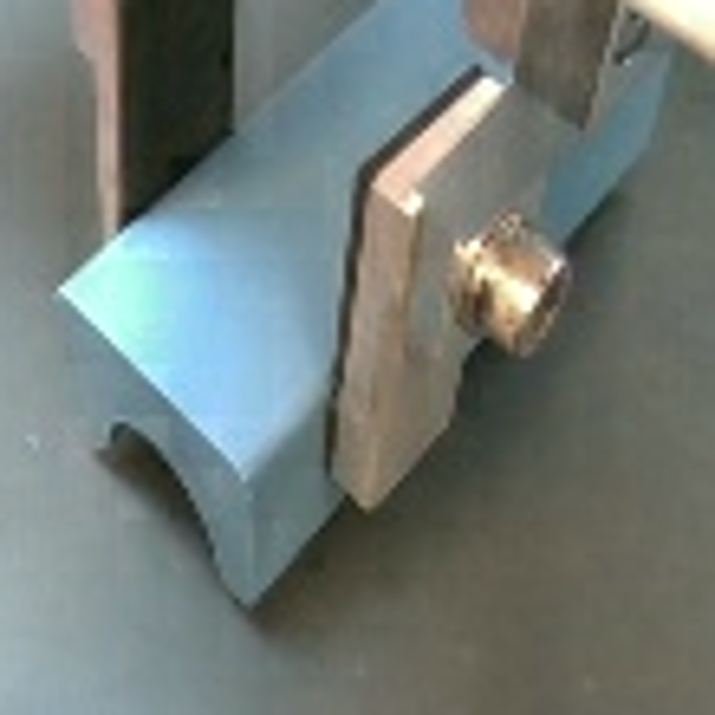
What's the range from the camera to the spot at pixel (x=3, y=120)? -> 20.3 cm
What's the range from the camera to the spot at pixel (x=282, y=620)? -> 14.5 cm
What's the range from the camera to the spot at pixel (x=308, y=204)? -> 16.3 cm
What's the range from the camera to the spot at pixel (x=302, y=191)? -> 16.5 cm
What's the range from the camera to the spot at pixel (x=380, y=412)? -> 13.8 cm
